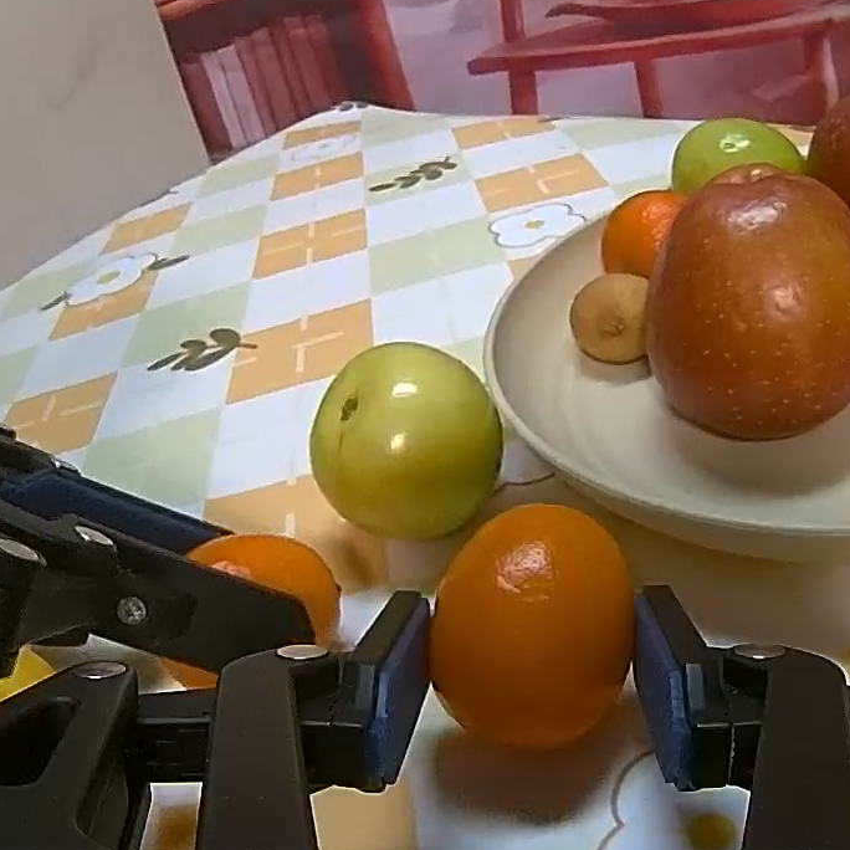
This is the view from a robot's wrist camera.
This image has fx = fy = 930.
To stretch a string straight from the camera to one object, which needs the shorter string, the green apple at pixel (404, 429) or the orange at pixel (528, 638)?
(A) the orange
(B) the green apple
(A) the orange
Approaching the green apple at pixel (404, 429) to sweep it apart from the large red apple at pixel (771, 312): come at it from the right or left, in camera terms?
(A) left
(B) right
(B) right
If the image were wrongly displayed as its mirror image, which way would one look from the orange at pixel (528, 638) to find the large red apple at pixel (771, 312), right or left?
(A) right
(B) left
(B) left
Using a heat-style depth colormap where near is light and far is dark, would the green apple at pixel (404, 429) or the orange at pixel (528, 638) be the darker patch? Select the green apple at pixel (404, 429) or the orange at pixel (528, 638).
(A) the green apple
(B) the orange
(A) the green apple
